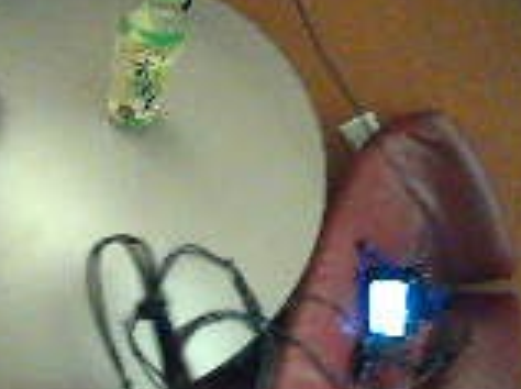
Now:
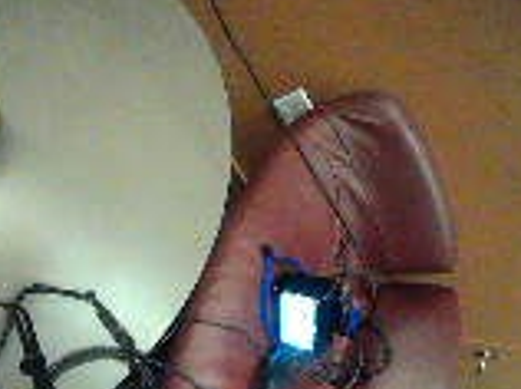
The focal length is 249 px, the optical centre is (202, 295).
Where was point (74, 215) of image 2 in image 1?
[220, 197]
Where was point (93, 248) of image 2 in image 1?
[234, 225]
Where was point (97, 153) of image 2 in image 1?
[234, 153]
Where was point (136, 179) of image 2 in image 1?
[263, 176]
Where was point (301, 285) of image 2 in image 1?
[389, 274]
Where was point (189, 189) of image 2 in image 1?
[300, 189]
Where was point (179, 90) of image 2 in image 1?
[285, 112]
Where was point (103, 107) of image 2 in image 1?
[235, 118]
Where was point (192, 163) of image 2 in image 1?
[300, 169]
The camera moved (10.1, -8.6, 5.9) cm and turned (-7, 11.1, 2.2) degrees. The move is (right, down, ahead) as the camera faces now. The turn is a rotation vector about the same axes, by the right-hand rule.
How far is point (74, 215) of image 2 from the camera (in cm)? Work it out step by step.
In image 1: (220, 197)
Lens distortion: too large to triangulate
Estimated depth ~ 25.5 cm
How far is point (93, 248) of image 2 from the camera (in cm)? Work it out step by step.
In image 1: (234, 225)
Lens distortion: too large to triangulate
Estimated depth ~ 27.1 cm
